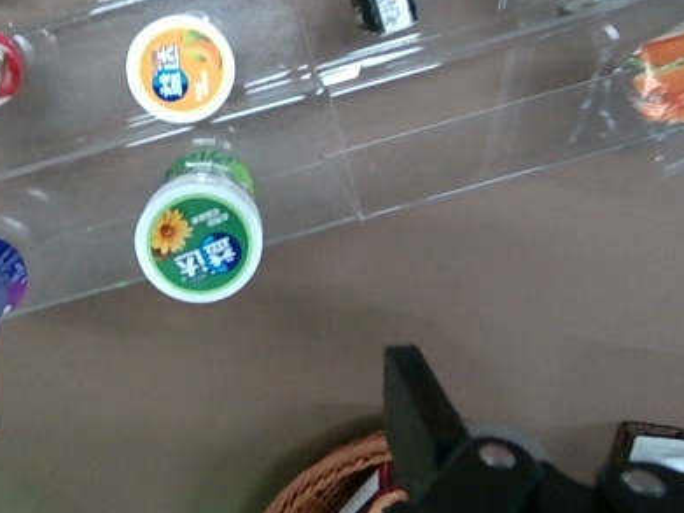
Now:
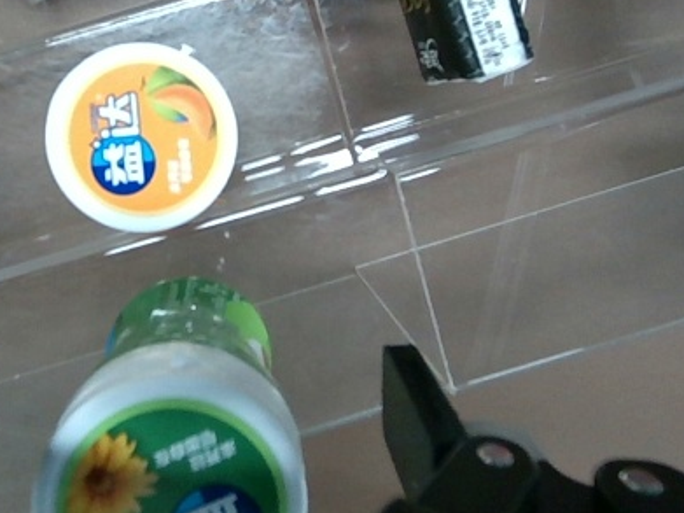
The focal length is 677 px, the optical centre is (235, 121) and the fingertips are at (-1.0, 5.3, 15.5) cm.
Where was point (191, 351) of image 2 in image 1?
[208, 176]
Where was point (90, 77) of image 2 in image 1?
[150, 36]
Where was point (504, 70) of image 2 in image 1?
[399, 28]
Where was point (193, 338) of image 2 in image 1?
[209, 172]
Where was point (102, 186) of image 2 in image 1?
[158, 97]
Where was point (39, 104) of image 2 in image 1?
[109, 44]
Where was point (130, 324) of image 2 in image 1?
[174, 171]
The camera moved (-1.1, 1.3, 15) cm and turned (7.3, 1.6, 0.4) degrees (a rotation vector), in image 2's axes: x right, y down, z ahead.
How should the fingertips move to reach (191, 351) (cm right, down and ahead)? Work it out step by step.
In image 1: (208, 176)
Lens distortion: small
Without the rotation = (208, 176) rotated by (-7.3, -1.6, -0.4) degrees = (189, 265)
Shift in y = 265 − 351 = -86 px
Pixels from centre = 265 − 121 = 144 px
Depth = (focal length × move down − pixels from centre × move ahead) / shift = (677 × 1.3 − 144 × 15) / (-86) = (880.1 − 2160) / (-86) = -1279.9 / (-86) = 14.9 cm
Right of the camera = (x − centre x) × depth / focal length = (191 − 235) × 14.9 / 677 = -1.0 cm
Down from the camera = (y − centre y) × depth / focal length = (351 − 121) × 14.9 / 677 = 5.1 cm
Offset = (right, down, depth) − fingertips = (-1.0, 5.1, 14.9) − (-1.0, 5.3, 15.5) = (0.0, -0.2, -0.6) cm
Would the fingertips close on that exact spot? yes
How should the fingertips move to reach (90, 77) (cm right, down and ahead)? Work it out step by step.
In image 1: (150, 36)
Lens distortion: small
Without the rotation = (150, 36) rotated by (-7.3, -1.6, -0.4) degrees = (131, 123)
Shift in y = 123 − 77 = 46 px
Pixels from centre = 123 − 121 = 2 px
Depth = (focal length × move down − pixels from centre × move ahead) / shift = (677 × 1.3 − 2 × 15) / 46 = (880.1 − 30) / 46 = 850.1 / 46 = 18.5 cm
Right of the camera = (x − centre x) × depth / focal length = (90 − 235) × 18.5 / 677 = -4.0 cm
Down from the camera = (y − centre y) × depth / focal length = (77 − 121) × 18.5 / 677 = -1.2 cm
Offset = (right, down, depth) − fingertips = (-4.0, -1.2, 18.5) − (-1.0, 5.3, 15.5) = (-3.0, -6.5, 3.0) cm
Would the fingertips close on that exact spot? no
